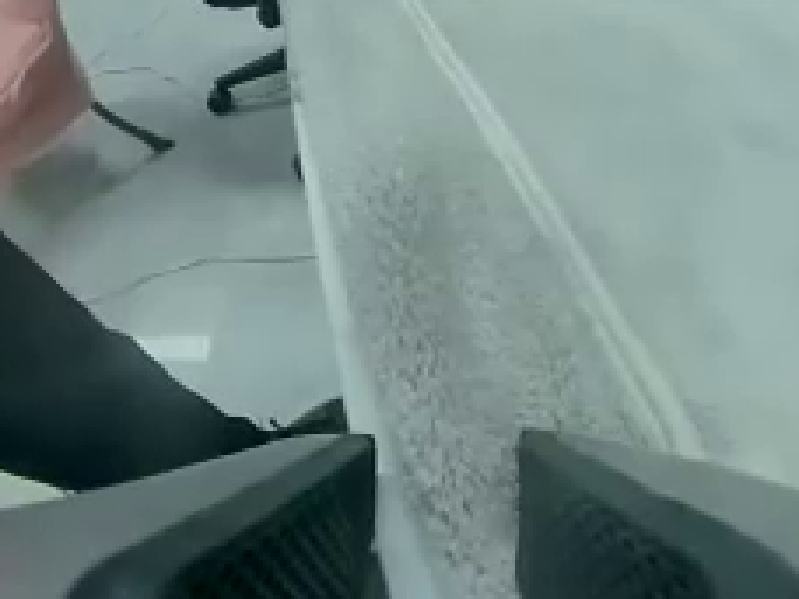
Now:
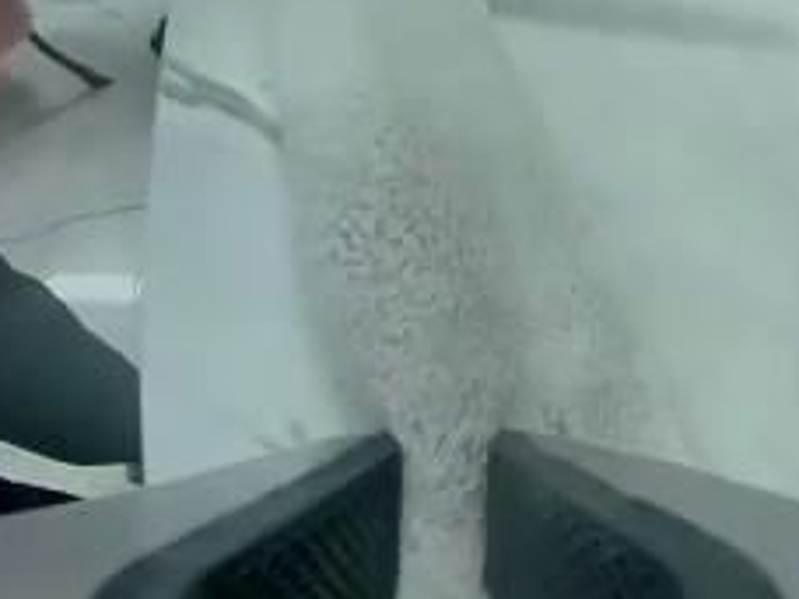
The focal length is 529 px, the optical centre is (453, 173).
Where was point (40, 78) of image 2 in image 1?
[104, 146]
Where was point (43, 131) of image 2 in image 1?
[113, 195]
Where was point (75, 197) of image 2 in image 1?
[151, 256]
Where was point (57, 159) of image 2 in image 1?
[130, 221]
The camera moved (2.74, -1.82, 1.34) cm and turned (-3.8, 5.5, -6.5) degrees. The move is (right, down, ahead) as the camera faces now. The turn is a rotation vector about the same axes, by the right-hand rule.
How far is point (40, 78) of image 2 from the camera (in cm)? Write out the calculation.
Same point in image 1: (104, 146)
Lens distortion: too large to triangulate
Depth by eye ≈ 111.6 cm
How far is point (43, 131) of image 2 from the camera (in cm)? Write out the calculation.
Same point in image 1: (113, 195)
Lens distortion: too large to triangulate
Depth by eye ≈ 102.3 cm
